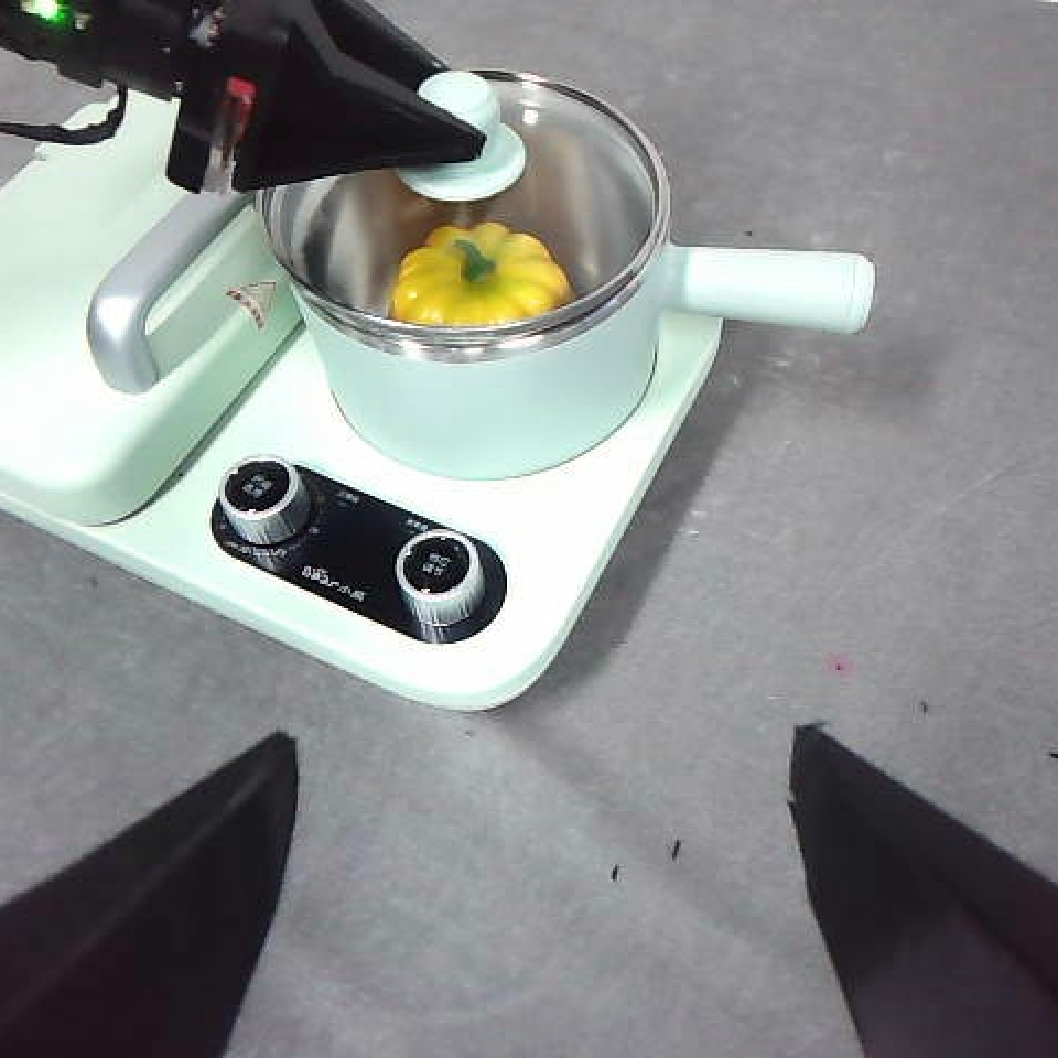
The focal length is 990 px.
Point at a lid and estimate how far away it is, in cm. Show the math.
Location: (589, 192)
Endpoints: (324, 316), (644, 138)
Size in pixels = √((644 - 324)² + (316 - 138)²) = 366 px
Actual size ≈ 14.9 cm
Distance = focal length × actual size / size in pixels = 990 × 14.9 / 366 = 40.3 cm
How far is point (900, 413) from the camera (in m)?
0.504
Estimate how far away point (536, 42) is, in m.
0.687
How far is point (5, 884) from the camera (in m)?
0.402
